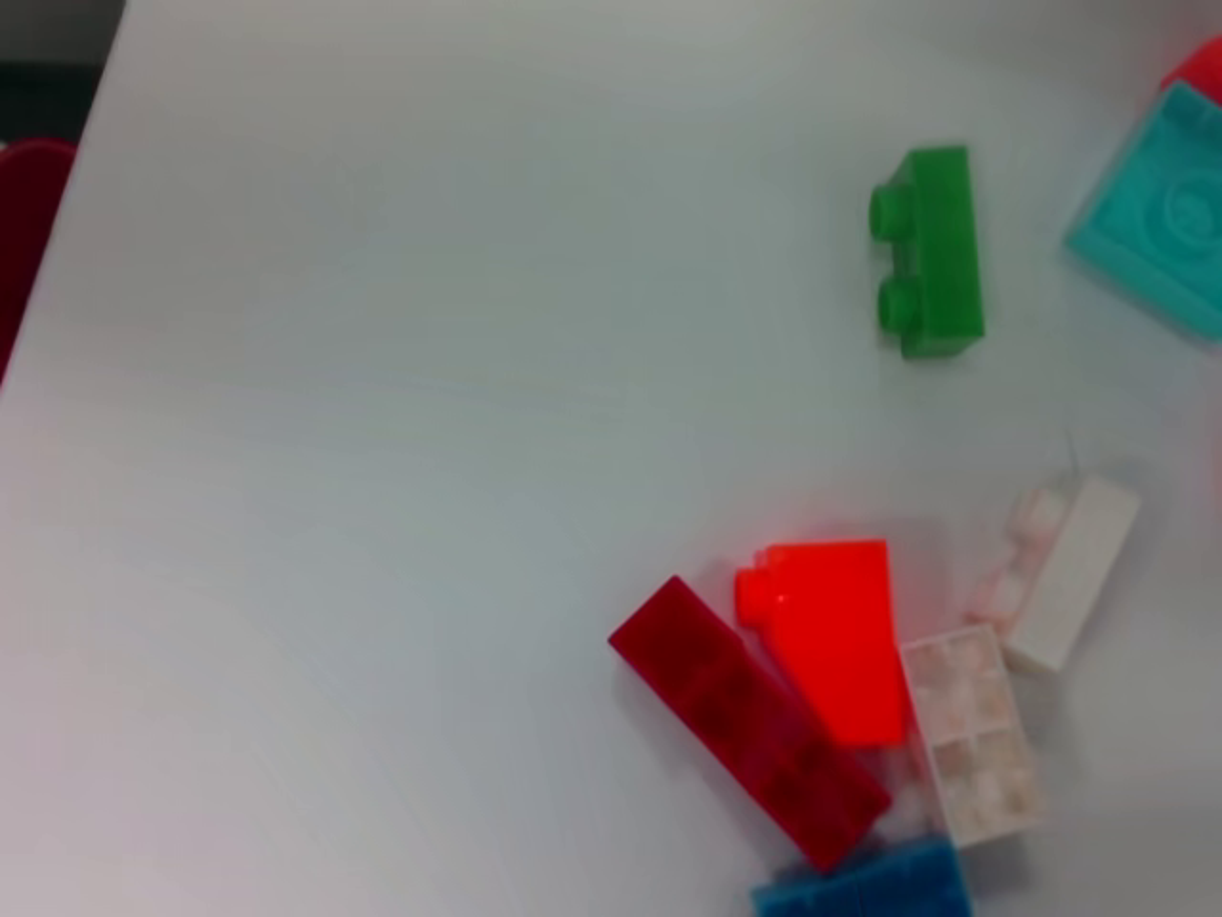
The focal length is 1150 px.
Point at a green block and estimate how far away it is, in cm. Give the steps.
Position in the image: (923, 214)
Edges: (915, 152), (935, 355)
Span in pixels = sqrt((935 - 915)**2 + (355 - 152)**2) = 204 px
True span ~ 3.3 cm
Depth = focal length * true span / span in pixels = 1150 * 3.3 / 204 = 18.6 cm
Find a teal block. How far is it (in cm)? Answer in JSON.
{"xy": [1148, 228], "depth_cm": 19.5}
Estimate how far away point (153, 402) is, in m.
0.19
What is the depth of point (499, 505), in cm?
19.1
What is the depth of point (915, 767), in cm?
18.6
